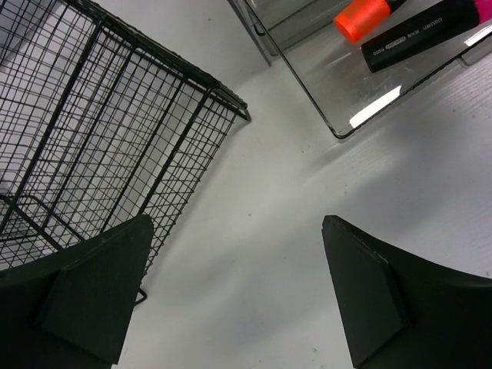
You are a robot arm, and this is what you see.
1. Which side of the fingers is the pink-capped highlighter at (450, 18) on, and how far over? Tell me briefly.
That's 0.147m right.
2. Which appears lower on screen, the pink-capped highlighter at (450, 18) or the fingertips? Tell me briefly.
The fingertips are lower in the image.
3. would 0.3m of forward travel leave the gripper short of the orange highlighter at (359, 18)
no
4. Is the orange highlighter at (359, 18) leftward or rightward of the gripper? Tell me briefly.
It's right for the orange highlighter at (359, 18).
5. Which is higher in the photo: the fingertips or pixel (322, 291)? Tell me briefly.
In the photo, the fingertips appear higher than pixel (322, 291).
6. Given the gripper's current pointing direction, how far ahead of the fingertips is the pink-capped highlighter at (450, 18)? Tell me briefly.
Close to 0.141m.
